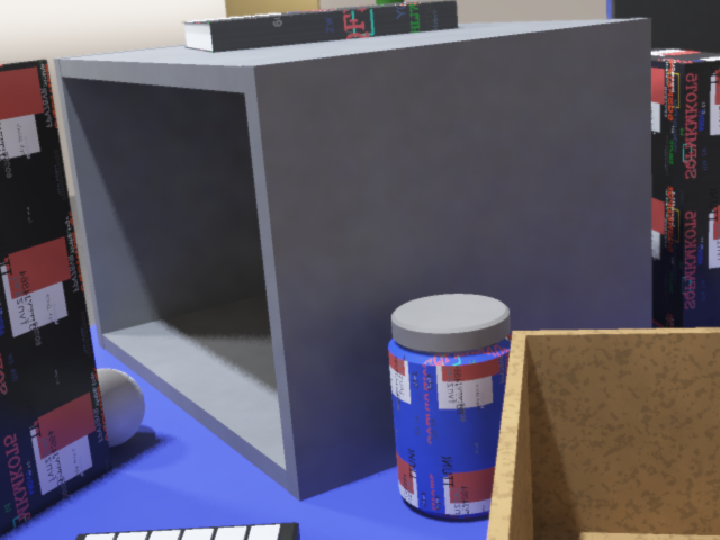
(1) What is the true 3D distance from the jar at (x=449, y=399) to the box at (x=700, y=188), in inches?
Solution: 14.0 inches
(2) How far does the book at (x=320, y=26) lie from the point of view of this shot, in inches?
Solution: 30.5 inches
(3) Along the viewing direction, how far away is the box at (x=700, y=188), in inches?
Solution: 31.9 inches
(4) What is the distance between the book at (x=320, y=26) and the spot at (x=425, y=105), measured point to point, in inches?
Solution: 7.3 inches
